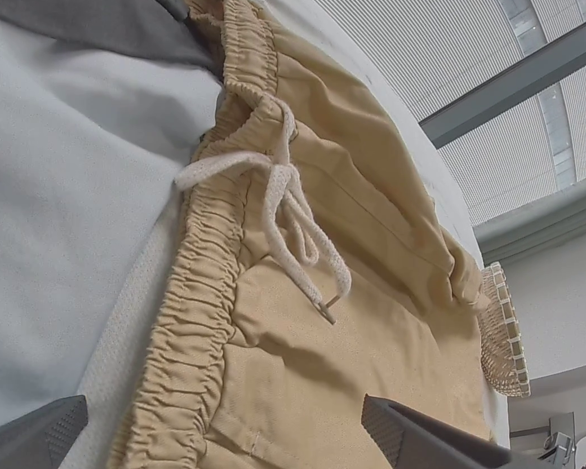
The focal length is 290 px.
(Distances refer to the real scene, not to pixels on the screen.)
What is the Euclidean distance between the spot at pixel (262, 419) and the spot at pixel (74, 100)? Approximately 14.1cm.
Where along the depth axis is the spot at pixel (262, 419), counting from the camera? 10.0cm or so.
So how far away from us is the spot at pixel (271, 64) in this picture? It's roughly 14.9cm from the lens.
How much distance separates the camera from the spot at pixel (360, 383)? About 17.4cm.
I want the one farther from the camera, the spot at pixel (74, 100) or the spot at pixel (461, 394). That's the spot at pixel (461, 394).
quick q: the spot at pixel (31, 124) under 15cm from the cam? yes
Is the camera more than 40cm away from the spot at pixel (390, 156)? no
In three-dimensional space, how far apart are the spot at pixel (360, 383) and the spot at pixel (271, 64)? Best guess: 19.4cm.
